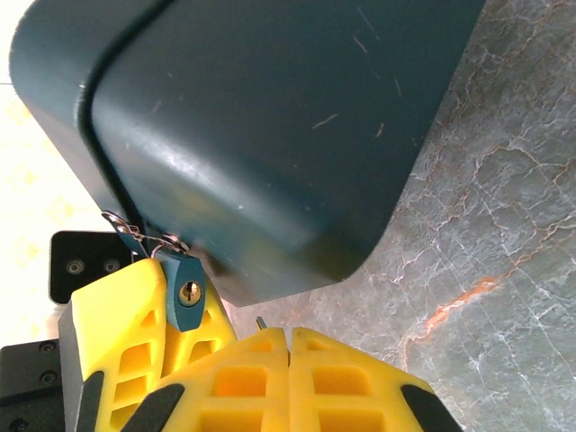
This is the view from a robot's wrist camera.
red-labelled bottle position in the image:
no red-labelled bottle in this image
sensor-to-padlock distance (inches):
4.7
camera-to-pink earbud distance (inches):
can't see any pink earbud
line length point (143, 93) to point (263, 373) (inches):
2.3
